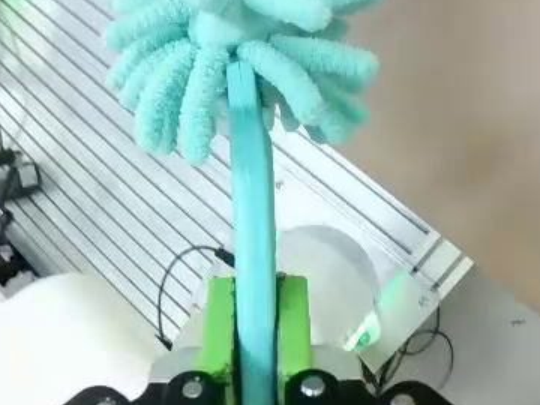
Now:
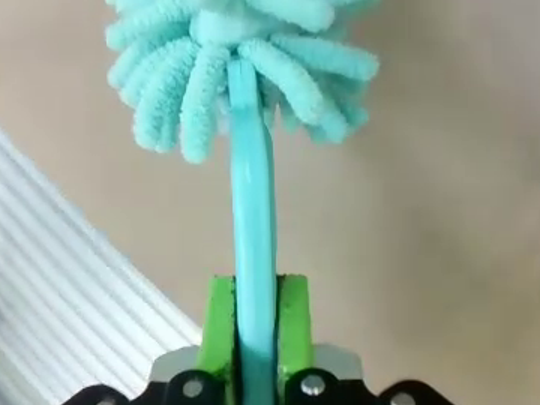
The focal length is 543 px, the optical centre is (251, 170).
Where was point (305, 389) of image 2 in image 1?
on the gripper
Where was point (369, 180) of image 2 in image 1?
out of view
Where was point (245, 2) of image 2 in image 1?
moved
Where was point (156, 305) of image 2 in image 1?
hidden
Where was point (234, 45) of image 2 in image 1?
moved
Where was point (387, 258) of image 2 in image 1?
out of view
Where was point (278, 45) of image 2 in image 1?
moved
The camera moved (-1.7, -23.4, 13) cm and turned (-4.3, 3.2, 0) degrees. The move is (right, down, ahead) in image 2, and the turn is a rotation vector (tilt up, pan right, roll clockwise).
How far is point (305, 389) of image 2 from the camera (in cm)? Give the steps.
Same point in image 1: it moves with the camera, so can't triangulate
Estimated depth ≈ 9.8 cm
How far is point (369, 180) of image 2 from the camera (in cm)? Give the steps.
Same point in image 1: out of view, so can't triangulate
Estimated depth ≈ 29.2 cm
